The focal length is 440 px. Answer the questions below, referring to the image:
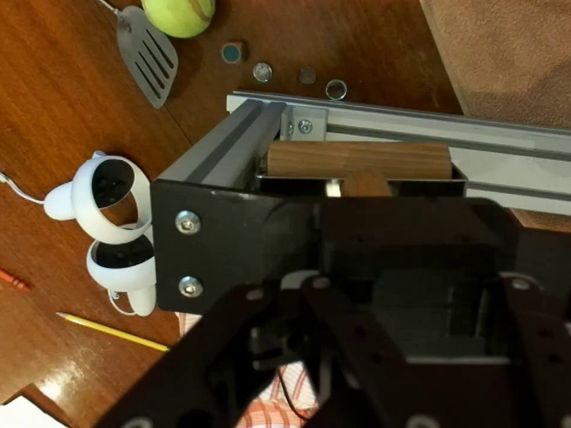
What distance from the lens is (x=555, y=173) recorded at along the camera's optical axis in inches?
16.22

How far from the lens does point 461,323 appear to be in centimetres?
13.6

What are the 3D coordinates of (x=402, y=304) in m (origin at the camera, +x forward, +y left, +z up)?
(0.135, -0.037, -0.029)

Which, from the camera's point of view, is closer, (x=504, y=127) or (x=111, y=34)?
(x=504, y=127)

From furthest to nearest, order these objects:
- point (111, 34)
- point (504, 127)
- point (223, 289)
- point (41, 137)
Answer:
point (41, 137)
point (111, 34)
point (504, 127)
point (223, 289)

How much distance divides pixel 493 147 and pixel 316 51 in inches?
7.78

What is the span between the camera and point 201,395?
85mm

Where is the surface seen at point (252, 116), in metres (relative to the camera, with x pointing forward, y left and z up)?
(0.363, 0.027, 0.080)

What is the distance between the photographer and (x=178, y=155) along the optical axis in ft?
1.65

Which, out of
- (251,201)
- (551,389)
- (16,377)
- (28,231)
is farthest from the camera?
(16,377)

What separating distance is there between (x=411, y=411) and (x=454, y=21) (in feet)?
1.37

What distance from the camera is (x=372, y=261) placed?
0.13 meters

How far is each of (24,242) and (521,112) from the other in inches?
23.99

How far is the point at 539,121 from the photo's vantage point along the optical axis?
428 millimetres

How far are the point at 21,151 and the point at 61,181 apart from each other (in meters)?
0.05

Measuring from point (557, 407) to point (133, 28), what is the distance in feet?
1.53

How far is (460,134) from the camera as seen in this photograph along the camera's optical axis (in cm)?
41.0

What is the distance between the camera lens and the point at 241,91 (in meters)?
0.45

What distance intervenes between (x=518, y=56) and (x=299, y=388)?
43.7 cm

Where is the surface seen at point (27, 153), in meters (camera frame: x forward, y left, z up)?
(0.526, 0.299, 0.070)

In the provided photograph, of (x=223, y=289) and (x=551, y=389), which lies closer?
(x=551, y=389)

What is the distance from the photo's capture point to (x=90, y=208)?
44.3 centimetres

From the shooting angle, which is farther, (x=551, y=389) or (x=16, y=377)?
(x=16, y=377)
